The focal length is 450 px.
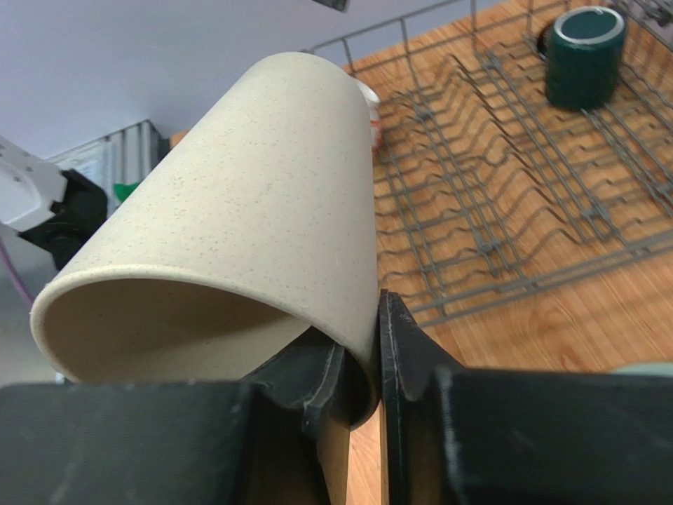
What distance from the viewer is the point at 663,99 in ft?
1.712

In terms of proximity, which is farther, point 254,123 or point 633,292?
point 633,292

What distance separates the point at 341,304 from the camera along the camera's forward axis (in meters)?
0.103

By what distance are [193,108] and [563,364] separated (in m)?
0.693

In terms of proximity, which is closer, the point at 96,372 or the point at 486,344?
the point at 96,372

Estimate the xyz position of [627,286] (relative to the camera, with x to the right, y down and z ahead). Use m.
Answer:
(0.286, 0.033, 0.424)

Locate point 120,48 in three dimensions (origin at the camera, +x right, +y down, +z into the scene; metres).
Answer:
(-0.322, -0.306, 0.692)

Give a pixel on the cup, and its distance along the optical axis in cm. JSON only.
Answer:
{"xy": [238, 200], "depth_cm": 10.8}

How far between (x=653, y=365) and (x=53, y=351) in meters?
0.408

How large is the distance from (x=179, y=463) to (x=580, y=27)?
619 mm

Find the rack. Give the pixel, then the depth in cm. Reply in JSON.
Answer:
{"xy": [575, 179], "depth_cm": 50.4}

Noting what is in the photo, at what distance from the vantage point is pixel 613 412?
0.031 meters

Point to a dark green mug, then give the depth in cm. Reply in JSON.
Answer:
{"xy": [583, 52], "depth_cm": 49.0}

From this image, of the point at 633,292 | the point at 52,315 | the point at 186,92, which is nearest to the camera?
the point at 52,315

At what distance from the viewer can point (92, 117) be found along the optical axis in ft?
2.527

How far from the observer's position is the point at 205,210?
10.4 cm

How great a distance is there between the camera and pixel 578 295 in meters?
0.433

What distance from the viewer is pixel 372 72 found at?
2.312 feet

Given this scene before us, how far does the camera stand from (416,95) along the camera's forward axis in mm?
651

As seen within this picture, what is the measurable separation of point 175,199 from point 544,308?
41.4 centimetres
